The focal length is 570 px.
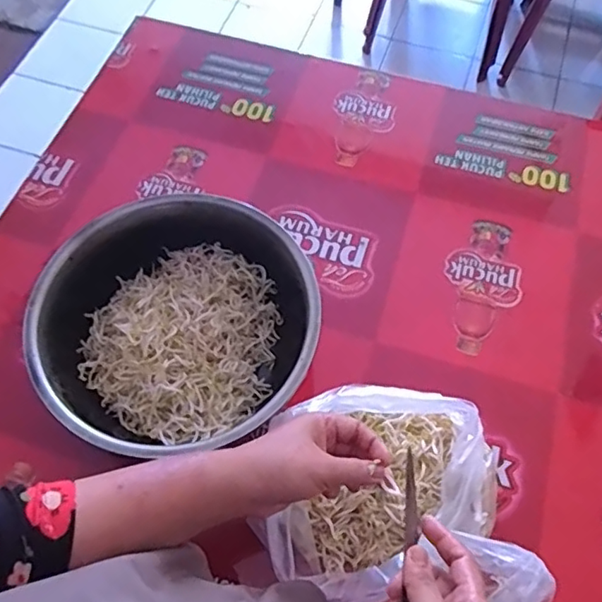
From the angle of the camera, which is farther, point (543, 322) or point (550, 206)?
point (550, 206)

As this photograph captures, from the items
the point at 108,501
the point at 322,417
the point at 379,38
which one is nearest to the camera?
the point at 108,501

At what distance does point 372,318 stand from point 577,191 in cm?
35.6

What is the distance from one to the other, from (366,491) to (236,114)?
57.3 centimetres

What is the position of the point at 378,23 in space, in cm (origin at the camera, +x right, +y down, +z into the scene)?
(26.3, -93.9, 194.0)

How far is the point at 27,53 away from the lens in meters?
1.933

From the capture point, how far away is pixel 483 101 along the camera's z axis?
0.848 metres

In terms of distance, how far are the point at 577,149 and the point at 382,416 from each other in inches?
20.04

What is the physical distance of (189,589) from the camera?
14.46 inches

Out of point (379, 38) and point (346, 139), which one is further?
point (379, 38)

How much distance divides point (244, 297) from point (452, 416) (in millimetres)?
272

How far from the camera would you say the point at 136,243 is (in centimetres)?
66.5

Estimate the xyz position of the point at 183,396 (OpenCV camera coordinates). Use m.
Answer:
(-0.128, 0.104, 0.616)

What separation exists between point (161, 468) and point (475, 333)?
0.433m

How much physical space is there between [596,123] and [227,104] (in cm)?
55.5

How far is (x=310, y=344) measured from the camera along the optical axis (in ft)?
1.832

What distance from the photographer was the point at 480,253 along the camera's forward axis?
0.744 m

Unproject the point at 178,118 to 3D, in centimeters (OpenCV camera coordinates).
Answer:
(-18.2, -26.9, 84.1)

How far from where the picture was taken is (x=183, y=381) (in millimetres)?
620

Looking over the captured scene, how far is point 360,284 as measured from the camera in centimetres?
72.4

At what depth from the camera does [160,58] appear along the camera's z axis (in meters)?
0.888

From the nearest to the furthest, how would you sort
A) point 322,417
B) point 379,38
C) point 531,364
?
point 322,417 → point 531,364 → point 379,38

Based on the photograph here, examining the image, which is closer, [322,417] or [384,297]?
[322,417]
